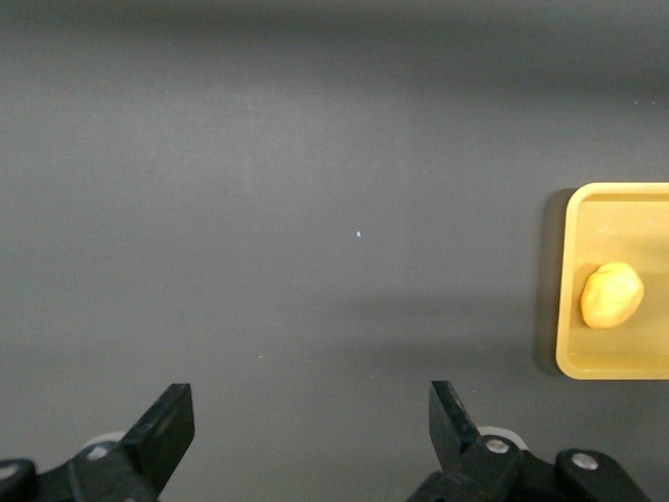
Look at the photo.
Estimate how far the tray at 569,282 lies from pixel 152,151 in the physical scene.
0.575 m.
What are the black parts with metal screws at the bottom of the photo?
They are the fingers of the robot's gripper.
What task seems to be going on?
A robot seems to be placing an object into a container or getting ready to pick it up.
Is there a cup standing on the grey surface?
No, there is no cup on the grey surface.
